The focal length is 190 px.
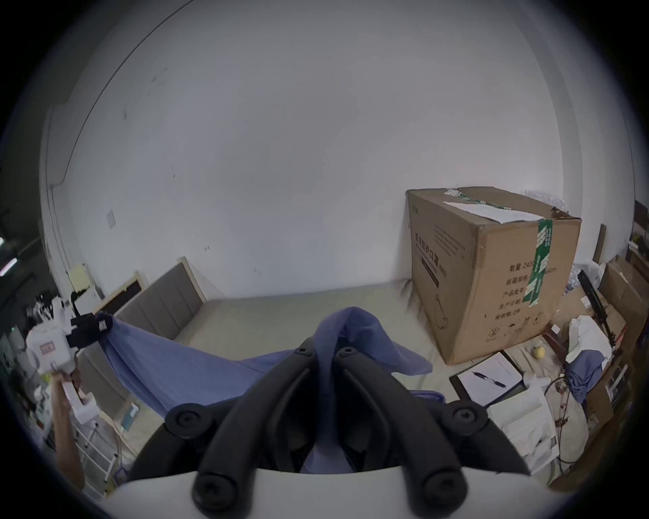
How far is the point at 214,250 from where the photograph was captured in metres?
1.15

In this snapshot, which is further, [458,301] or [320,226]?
[320,226]

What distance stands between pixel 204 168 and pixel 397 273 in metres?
1.30

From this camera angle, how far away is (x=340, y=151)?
823 mm

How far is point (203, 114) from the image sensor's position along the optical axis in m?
0.76

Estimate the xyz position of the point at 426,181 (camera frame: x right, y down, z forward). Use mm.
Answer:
(509, -391, 824)

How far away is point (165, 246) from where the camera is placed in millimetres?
1184

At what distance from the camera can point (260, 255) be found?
1.12 metres

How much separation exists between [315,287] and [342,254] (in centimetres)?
27.3

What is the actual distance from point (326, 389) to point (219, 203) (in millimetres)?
1177

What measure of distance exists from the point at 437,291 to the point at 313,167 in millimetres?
782

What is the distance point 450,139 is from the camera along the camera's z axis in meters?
0.70

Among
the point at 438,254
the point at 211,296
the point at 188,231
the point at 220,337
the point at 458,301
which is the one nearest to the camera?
the point at 458,301

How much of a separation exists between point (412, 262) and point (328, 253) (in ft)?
1.55

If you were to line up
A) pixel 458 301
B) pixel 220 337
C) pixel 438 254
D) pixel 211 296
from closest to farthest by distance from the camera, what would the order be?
pixel 458 301, pixel 438 254, pixel 220 337, pixel 211 296

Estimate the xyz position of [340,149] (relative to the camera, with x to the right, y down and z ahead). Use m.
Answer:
(0.076, -0.528, 0.819)

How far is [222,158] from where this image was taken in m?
0.88

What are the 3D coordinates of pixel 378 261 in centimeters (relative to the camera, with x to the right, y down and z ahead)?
(30.4, 0.8, 104.5)

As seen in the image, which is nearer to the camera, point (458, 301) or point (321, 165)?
point (458, 301)

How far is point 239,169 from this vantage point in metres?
0.91

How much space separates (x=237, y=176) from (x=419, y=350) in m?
1.20

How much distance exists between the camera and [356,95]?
0.69 meters
